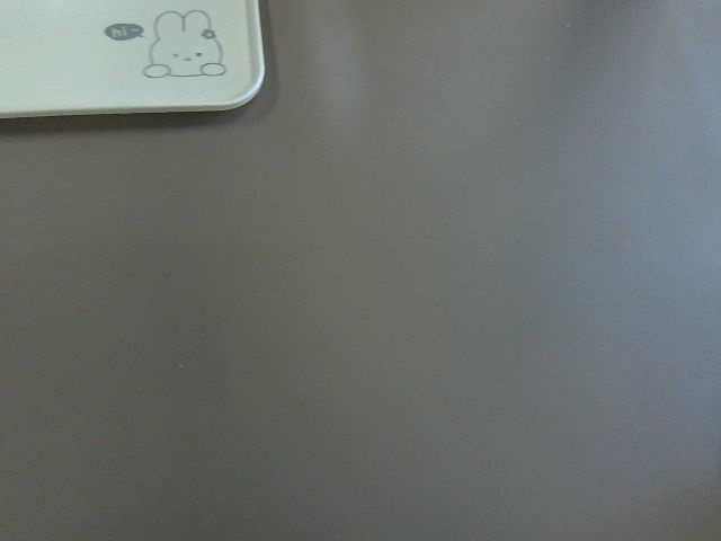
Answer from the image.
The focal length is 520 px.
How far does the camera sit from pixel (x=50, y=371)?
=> Roughly 32.0cm.
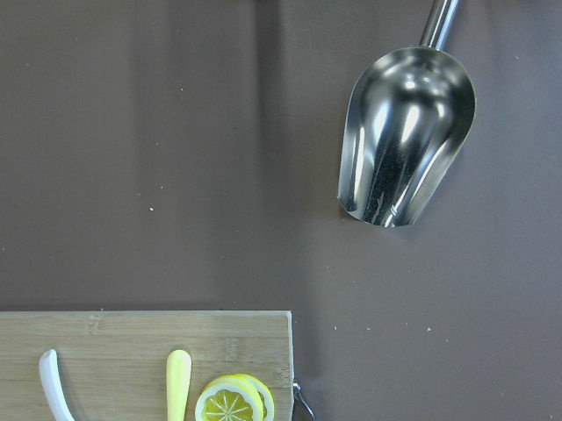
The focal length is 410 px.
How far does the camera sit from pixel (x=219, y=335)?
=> Roughly 36.5cm.
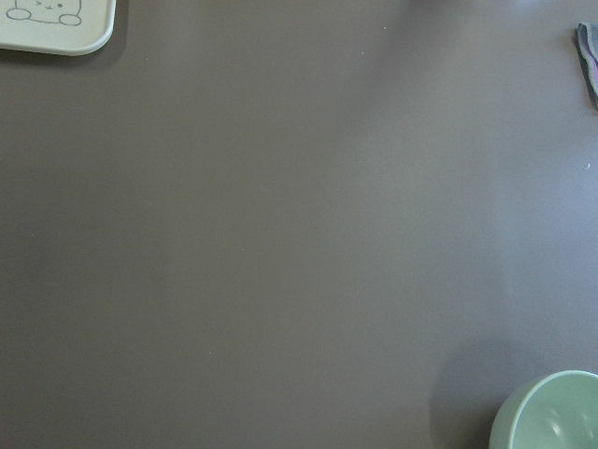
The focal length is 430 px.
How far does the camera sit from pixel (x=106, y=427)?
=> Roughly 30.2cm.
